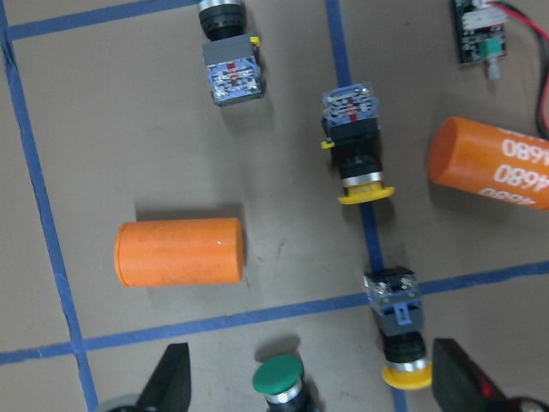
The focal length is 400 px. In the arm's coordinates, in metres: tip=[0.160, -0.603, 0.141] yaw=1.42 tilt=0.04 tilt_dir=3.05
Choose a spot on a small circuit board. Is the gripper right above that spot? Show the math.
Small circuit board: at (479, 21)
Spot straight below the gripper: (295, 269)
Offset right in the picture ≈ 0.129 m
Offset up in the picture ≈ 0.174 m
Picture right, in the arm's axes = (cos(yaw), sin(yaw)) = (cos(1.42), sin(1.42)) = (0.150, 0.989)
Picture up, in the arm's axes = (-sin(yaw), cos(yaw)) = (-0.989, 0.150)
Move = offset right × picture right + offset up × picture up = 0.129 × (0.150, 0.989) + 0.174 × (-0.989, 0.150) = (-0.153, 0.154) m
Target = tip + move = (0.160, -0.603) + (-0.153, 0.154) = (0.007, -0.449) m
Length of the move = √((-0.153)² + 0.154²) = 0.217 m
Lined up (within 0.02 m)? 0.217 ≥ 0.02, so no
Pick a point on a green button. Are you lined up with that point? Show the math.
Green button: at (280, 372)
Spot straight below the gripper: (295, 269)
Offset right in the picture ≈ -0.011 m
Offset up in the picture ≈ -0.072 m
Picture right, in the arm's axes = (cos(yaw), sin(yaw)) = (cos(1.42), sin(1.42)) = (0.150, 0.989)
Picture up, in the arm's axes = (-sin(yaw), cos(yaw)) = (-0.989, 0.150)
Move = offset right × picture right + offset up × picture up = -0.011 × (0.150, 0.989) + (-0.072) × (-0.989, 0.150) = (0.070, -0.022) m
Target = tip + move = (0.160, -0.603) + (0.070, -0.022) = (0.230, -0.625) m
Length of the move = √(0.070² + (-0.022)²) = 0.073 m
Lined up (within 0.02 m)? 0.073 ≥ 0.02, so no
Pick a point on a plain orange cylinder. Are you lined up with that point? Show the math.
Plain orange cylinder: at (197, 251)
Spot straight below the gripper: (295, 269)
Offset right in the picture ≈ -0.064 m
Offset up in the picture ≈ 0.024 m
Picture right, in the arm's axes = (cos(yaw), sin(yaw)) = (cos(1.42), sin(1.42)) = (0.150, 0.989)
Picture up, in the arm's axes = (-sin(yaw), cos(yaw)) = (-0.989, 0.150)
Move = offset right × picture right + offset up × picture up = -0.064 × (0.150, 0.989) + 0.024 × (-0.989, 0.150) = (-0.033, -0.060) m
Target = tip + move = (0.160, -0.603) + (-0.033, -0.060) = (0.127, -0.663) m
Length of the move = √((-0.033)² + (-0.060)²) = 0.068 m
Lined up (within 0.02 m)? 0.068 ≥ 0.02, so no
